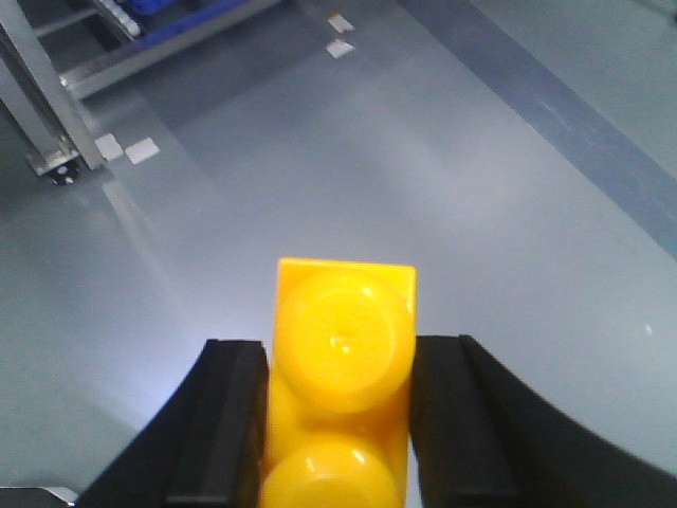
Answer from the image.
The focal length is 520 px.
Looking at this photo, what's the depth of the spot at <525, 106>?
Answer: 1.456 m.
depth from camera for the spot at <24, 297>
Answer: 1.074 m.
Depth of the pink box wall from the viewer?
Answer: Can't see any pink box wall.
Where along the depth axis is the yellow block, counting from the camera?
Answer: 0.101 m.
